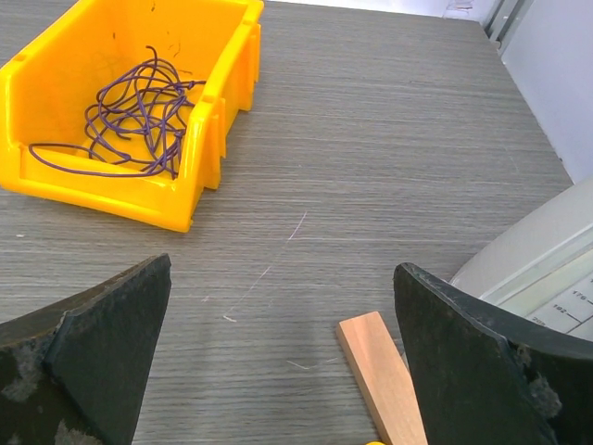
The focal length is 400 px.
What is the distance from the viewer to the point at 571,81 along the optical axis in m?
0.407

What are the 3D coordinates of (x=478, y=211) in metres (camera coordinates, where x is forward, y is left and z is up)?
(0.308, -0.139, 0.008)

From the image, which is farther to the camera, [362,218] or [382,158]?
[382,158]

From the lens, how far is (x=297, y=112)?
35.0 centimetres

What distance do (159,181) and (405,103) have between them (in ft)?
0.822

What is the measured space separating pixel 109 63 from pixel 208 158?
13.3 cm

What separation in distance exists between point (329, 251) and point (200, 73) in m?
0.196

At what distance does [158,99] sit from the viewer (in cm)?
33.2

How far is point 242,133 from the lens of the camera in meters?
0.326

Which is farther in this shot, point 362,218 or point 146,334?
point 362,218

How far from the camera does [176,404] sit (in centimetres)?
20.3

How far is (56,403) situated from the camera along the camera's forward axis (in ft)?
0.255

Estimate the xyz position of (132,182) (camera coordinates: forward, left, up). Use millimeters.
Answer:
(229, 95, 23)

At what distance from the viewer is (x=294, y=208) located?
288 millimetres

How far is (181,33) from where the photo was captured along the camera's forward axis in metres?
0.318

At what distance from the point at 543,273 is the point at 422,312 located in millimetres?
71

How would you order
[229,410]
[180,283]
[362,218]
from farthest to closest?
[362,218] → [180,283] → [229,410]
